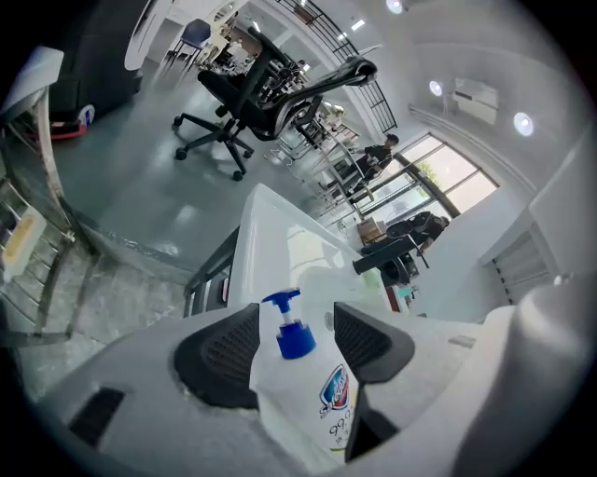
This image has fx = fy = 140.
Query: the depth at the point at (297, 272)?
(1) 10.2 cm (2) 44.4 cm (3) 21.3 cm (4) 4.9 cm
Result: 3
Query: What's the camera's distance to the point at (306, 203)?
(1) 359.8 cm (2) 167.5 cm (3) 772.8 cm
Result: 2
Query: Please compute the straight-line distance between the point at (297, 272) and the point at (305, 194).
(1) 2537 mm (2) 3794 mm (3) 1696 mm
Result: 3
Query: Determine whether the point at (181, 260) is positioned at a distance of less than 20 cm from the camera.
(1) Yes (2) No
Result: 2
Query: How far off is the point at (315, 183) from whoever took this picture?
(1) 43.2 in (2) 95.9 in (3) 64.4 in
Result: 2
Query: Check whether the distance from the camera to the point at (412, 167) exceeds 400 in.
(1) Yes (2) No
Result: 2
